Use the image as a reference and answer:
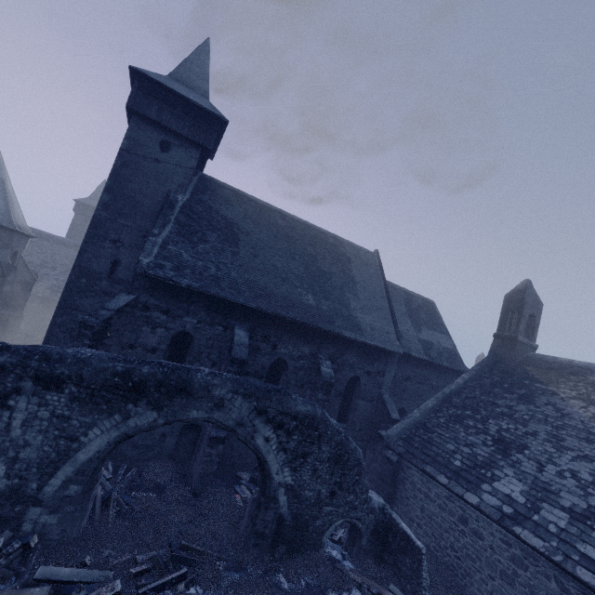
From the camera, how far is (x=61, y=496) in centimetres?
701

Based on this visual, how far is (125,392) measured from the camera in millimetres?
7422

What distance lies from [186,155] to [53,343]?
9.95 m

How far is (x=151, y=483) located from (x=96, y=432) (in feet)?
15.1

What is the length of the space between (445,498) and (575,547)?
12.1 feet

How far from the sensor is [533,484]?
985 centimetres

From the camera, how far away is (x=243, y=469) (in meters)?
12.9

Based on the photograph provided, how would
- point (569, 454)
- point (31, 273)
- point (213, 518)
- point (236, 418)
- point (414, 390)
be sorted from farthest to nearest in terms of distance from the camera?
point (31, 273) → point (414, 390) → point (569, 454) → point (213, 518) → point (236, 418)

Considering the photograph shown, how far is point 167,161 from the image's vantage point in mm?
13766

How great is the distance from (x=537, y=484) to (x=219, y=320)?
12.6 m

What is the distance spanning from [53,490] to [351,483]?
8.03 meters

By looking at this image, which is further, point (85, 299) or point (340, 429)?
point (85, 299)

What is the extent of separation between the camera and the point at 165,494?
33.9ft

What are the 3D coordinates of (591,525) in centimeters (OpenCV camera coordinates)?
(821, 637, 830)

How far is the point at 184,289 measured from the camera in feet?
38.7

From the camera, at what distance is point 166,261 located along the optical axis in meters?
11.7

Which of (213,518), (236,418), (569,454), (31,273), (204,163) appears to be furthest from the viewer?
(31,273)

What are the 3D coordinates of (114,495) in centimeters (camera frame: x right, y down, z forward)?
(-538, 582, 877)

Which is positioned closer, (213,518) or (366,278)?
(213,518)

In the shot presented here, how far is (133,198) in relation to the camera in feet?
43.2

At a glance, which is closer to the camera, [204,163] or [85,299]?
[85,299]

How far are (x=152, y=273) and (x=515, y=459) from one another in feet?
48.5

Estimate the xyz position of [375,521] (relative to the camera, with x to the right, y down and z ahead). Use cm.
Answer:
(259, 745, 991)
